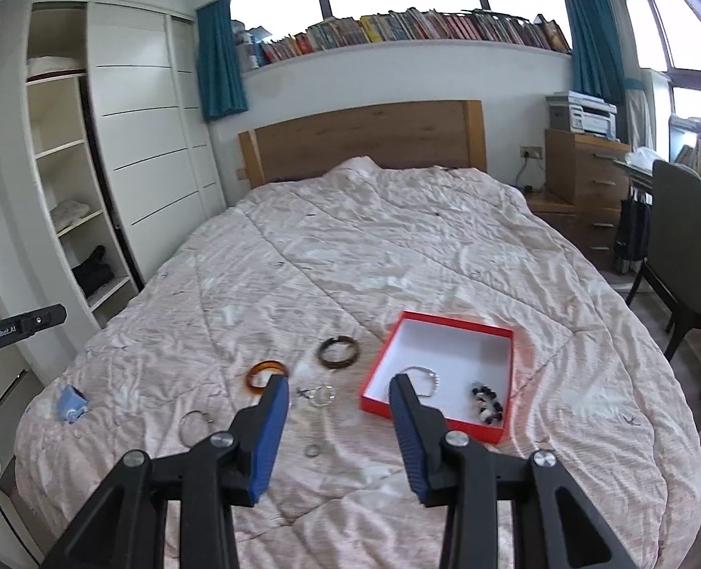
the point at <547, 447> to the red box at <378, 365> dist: 28 cm.
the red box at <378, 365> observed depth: 45 cm.
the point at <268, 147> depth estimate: 183 cm.
